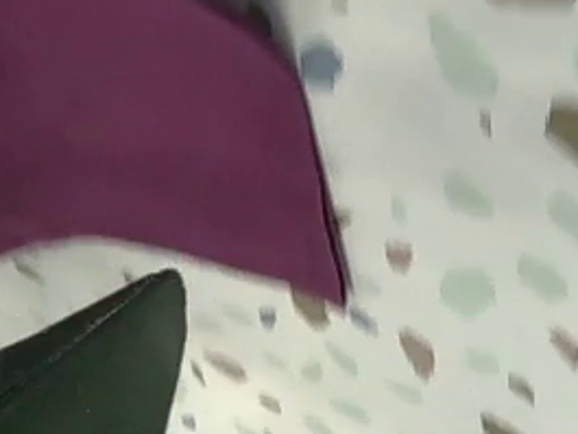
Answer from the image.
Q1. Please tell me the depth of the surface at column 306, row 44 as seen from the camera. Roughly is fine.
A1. 22 cm

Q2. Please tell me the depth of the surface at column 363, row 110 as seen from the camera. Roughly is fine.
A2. 22 cm

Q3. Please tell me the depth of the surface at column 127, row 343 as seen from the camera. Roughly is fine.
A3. 13 cm

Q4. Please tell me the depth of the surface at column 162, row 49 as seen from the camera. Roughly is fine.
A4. 22 cm

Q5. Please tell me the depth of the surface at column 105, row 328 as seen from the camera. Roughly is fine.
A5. 12 cm

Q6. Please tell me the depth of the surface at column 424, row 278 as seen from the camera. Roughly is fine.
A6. 25 cm

